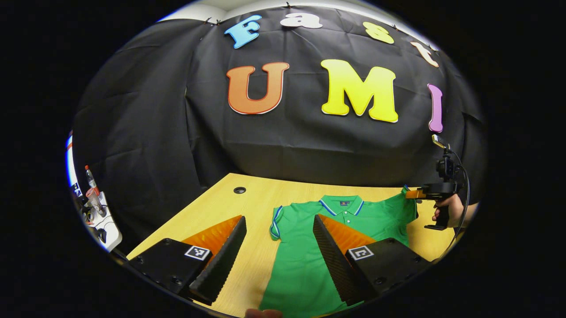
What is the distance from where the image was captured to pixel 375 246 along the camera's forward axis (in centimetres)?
6.6

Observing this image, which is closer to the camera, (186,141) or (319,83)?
(319,83)

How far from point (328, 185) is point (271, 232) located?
1.225ft

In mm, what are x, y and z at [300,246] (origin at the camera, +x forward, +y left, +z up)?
(302, -45, -244)

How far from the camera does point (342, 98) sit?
47.6cm

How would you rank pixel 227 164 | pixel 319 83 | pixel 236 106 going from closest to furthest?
pixel 319 83 < pixel 236 106 < pixel 227 164

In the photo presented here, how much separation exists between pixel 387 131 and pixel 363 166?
0.209 metres

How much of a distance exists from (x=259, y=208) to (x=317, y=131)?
1.319 feet

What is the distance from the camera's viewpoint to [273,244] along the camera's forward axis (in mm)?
315

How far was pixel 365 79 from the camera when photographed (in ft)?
1.352

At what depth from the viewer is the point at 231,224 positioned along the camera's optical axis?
12.2cm

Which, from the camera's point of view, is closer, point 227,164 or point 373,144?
point 373,144

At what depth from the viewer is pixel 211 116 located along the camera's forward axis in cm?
60.9

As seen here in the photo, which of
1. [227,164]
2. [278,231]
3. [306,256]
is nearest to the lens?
[306,256]

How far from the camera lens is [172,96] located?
0.473m

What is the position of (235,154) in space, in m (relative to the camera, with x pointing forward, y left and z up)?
(0.674, 0.235, 0.046)

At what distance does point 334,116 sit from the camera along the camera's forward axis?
511 millimetres

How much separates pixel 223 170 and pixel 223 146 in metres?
0.157

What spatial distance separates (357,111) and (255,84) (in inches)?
18.01

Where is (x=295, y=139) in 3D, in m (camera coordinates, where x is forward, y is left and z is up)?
(0.582, -0.052, 0.110)

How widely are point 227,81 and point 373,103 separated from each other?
695 millimetres

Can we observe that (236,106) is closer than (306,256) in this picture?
No

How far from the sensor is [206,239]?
0.088m
